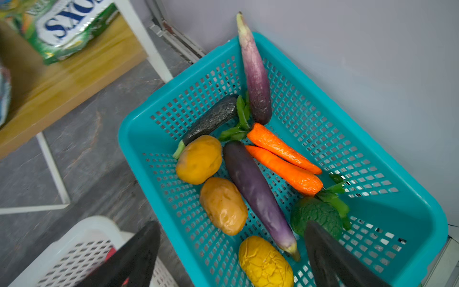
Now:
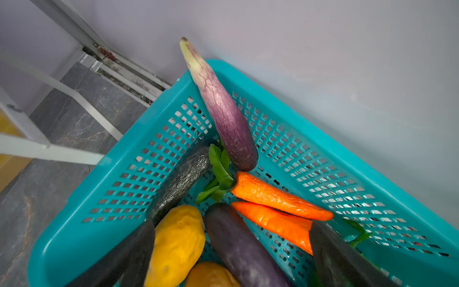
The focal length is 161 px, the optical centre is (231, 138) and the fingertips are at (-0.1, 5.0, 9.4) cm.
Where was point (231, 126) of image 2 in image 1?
[258, 80]
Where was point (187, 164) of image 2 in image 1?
[219, 107]
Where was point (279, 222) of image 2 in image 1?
[278, 162]
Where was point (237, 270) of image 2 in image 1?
[242, 182]
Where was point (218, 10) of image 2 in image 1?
out of view
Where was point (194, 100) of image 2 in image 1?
[234, 60]
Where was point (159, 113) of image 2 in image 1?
[206, 64]
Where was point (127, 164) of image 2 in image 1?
[179, 93]
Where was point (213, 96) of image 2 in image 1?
[250, 54]
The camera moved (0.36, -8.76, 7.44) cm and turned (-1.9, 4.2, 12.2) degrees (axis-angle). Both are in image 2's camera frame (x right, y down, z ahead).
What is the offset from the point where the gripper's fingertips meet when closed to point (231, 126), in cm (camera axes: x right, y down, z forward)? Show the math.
Match in image 1: (258, 80)
Lens distortion: small, but non-square pixels can throw off triangulation
Depth: about 18.3 cm
Right of the camera = (x - centre x) * depth / focal length = (231 - 231) * 18.3 / 161 = 0.0 cm
Down from the camera = (y - centre y) * depth / focal length = (126 - 138) * 18.3 / 161 = -1.4 cm
From the fingertips = (right, down, depth) - fingertips = (0.0, -1.4, 18.3) - (-0.1, 5.0, 9.4) = (0.1, -6.4, 8.9) cm
Would closing now pinch that exact spot? no
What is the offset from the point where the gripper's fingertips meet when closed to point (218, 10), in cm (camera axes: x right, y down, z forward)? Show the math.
Match in image 1: out of view, so can't triangulate
Depth: about 12.6 cm
Right of the camera: about -1.0 cm
Down from the camera: about -9.4 cm
From the fingertips = (right, down, depth) - fingertips = (-1.0, -9.4, 12.6) - (-0.1, 5.0, 9.4) = (-0.9, -14.4, 3.2) cm
Would closing now pinch that exact spot? no
